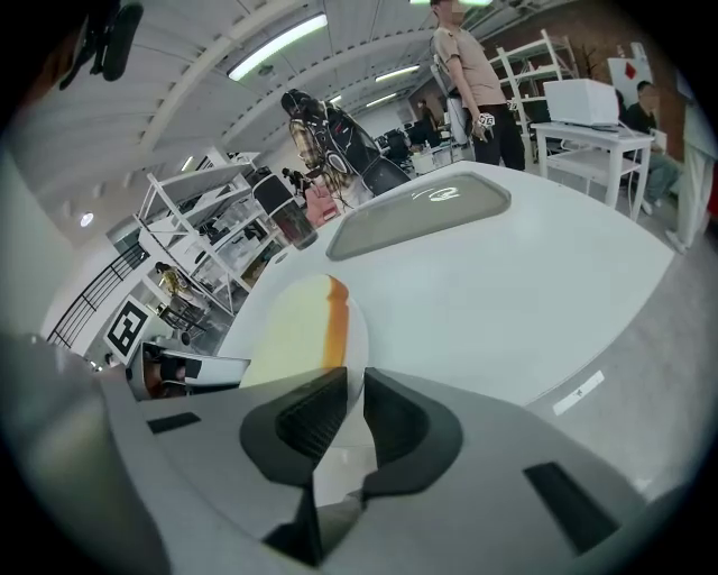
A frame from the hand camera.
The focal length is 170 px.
1. Give me the range from the camera to pixel (413,274). I need it in cm.
21.3
2. How much distance lies between pixel (339,236) and the dark cup near (297,226), point to point, in cm?
14.6
3. Checking: how far is the dark cup near (297,226) from my camera right now, in cm?
46.5
4. Please compare pixel (334,220) and pixel (415,134) and say which is nearer to the camera.
pixel (334,220)
5. How far is pixel (460,154) from me, looking through this camera, in cm?
261.9
6. Distance to pixel (362,309) exceeds distance to pixel (497,358) by how much, in cm?
11.1
